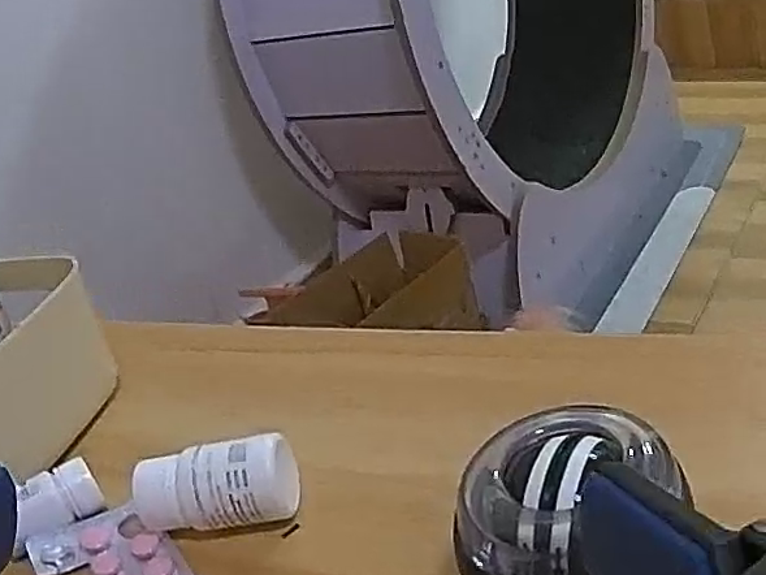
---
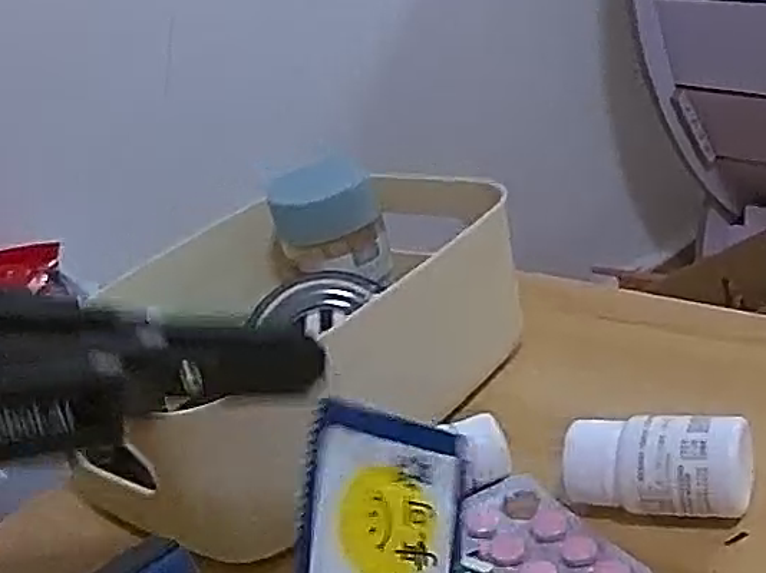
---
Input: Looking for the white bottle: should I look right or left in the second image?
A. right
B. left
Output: A.
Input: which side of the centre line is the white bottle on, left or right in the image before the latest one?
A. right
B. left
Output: B.
